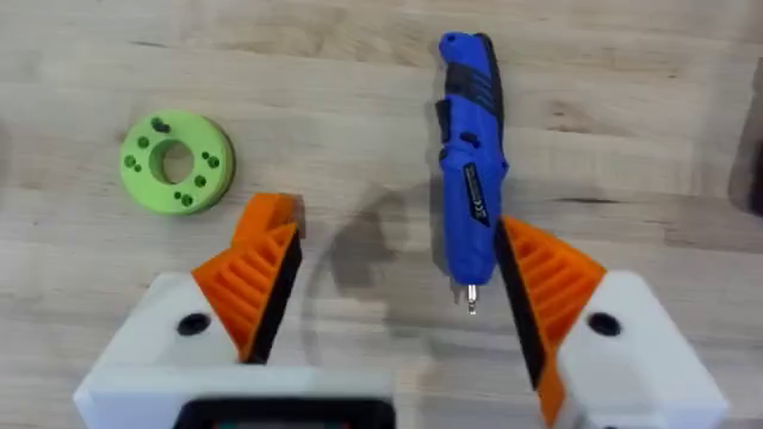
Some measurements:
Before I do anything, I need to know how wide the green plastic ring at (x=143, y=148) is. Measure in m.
approximately 0.092 metres
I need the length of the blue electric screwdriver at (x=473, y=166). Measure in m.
approximately 0.199 metres
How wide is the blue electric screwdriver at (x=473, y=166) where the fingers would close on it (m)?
approximately 0.051 metres
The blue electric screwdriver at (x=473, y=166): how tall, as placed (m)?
approximately 0.045 metres
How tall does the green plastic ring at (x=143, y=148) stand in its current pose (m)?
approximately 0.024 metres
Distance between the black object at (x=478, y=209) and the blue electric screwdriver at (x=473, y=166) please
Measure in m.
approximately 0.033 metres
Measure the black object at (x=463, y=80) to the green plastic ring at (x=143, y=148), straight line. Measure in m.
approximately 0.270 metres
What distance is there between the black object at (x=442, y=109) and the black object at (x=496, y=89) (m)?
approximately 0.045 metres
